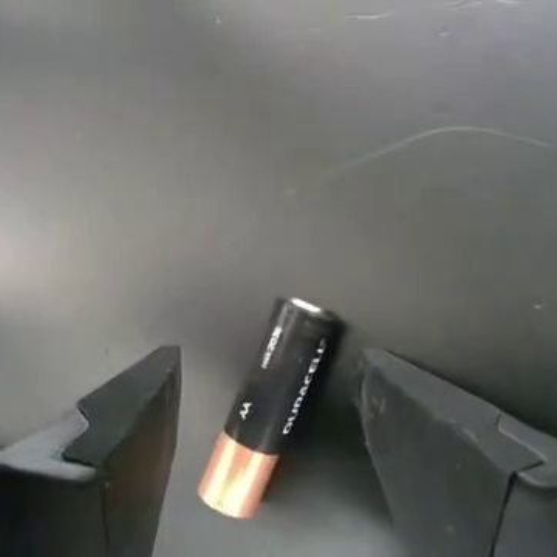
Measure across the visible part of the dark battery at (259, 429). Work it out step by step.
True size ≈ 5.0 cm
Opposite edges: (224, 514), (313, 305)
Size in the image = √((313 − 224)² + (514 − 305)²) = 227 px
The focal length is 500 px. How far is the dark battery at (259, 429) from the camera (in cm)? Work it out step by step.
Distance = focal length × true size / size in the image = 500 × 5.0 / 227 = 11.0 cm
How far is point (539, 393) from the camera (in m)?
0.096
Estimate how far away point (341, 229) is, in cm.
11.9
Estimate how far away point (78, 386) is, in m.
0.144
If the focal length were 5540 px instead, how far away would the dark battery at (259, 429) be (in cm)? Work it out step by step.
Distance = focal length × true size / size in the image = 5540 × 5.0 / 227 = 122.0 cm
